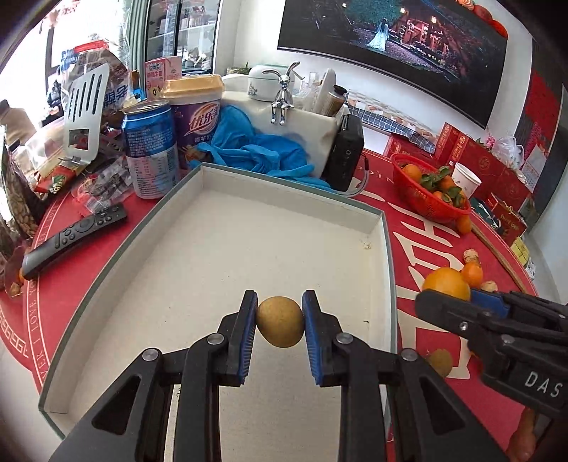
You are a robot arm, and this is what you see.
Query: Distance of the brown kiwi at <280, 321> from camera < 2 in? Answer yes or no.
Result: No
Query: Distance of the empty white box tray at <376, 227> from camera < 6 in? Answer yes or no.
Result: No
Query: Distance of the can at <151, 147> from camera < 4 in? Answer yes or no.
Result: No
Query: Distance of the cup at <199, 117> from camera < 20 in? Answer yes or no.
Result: Yes
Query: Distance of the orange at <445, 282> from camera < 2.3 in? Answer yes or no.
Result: No
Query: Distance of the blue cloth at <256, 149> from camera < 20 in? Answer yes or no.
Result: Yes
